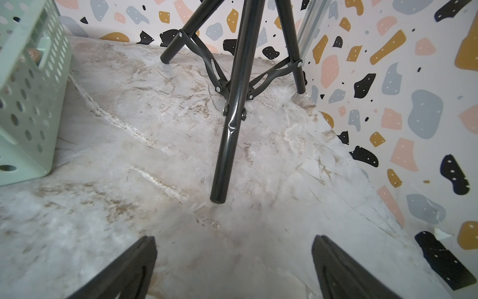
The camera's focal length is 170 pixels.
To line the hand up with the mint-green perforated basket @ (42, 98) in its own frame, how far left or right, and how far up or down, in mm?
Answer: Left: 189 millimetres, up: 56 millimetres
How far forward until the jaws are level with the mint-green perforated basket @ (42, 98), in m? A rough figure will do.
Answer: 0.10 metres
